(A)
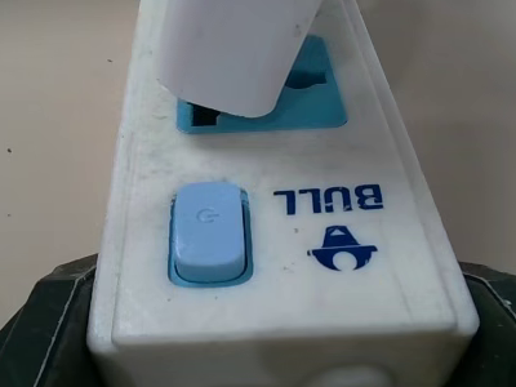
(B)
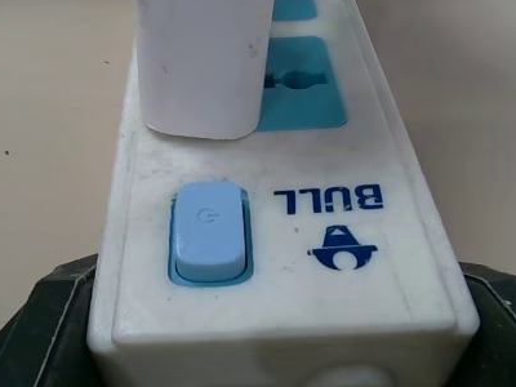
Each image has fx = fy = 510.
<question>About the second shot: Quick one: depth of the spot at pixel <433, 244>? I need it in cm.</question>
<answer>7.9 centimetres</answer>
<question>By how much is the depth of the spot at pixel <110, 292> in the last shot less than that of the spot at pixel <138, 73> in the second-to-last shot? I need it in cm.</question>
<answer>3.6 centimetres</answer>
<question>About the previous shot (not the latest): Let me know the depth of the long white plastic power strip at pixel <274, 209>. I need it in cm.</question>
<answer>8.2 centimetres</answer>
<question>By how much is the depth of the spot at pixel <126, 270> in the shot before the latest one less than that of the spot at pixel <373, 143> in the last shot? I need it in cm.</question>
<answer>2.1 centimetres</answer>
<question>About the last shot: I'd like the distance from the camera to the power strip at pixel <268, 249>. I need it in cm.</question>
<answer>7.8 centimetres</answer>
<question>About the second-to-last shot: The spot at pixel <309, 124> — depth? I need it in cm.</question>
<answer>9.5 centimetres</answer>
